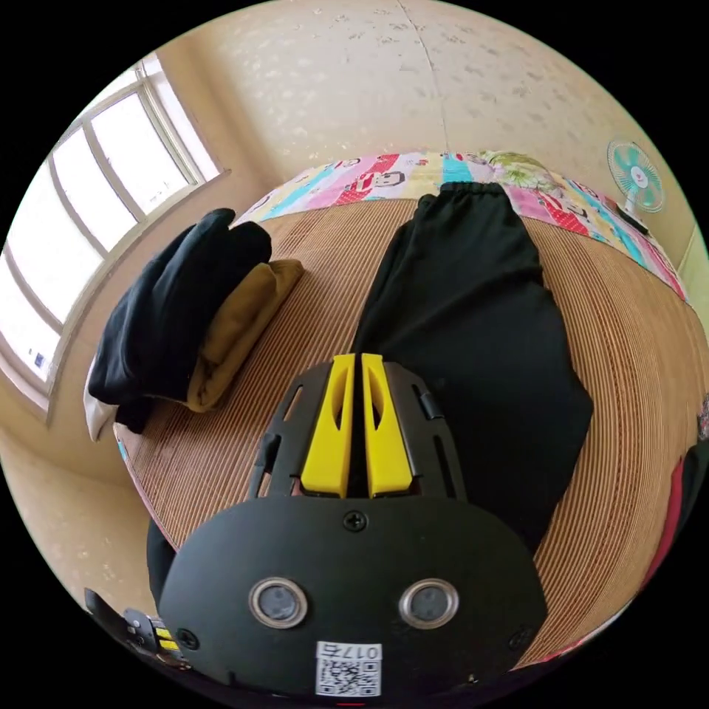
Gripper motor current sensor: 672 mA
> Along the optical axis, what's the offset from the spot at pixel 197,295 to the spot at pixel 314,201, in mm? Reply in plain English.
By about 302 millimeters.
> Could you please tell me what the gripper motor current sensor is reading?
It reads 672 mA.
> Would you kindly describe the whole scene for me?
A gripper with yellow fingertips is held over a bed covered with a brown striped mat, where a black garment is spread out and a stack of folded dark and brown clothing sits to the left. A colorful patterned cloth shows along the far edge of the bed, with a teal-bladed fan at the right. Bright light comes in through a window on the left, and the walls are pale with a faint pattern.
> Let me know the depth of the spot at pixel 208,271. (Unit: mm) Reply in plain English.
Approximately 187 millimeters.
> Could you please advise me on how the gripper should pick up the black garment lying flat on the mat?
Gently pinch the fabric at the elastic waistband and lift it slowly so that it doesn't bunch up or drag.
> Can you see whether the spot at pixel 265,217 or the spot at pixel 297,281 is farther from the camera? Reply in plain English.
The spot at pixel 265,217, I'd say.
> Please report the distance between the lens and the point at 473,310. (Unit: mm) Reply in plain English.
Its depth is about 168 millimeters.
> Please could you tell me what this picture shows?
It shows a fisheye view of a black and yellow gripper above a bed with a spread-out black garment and a pile of folded clothes.
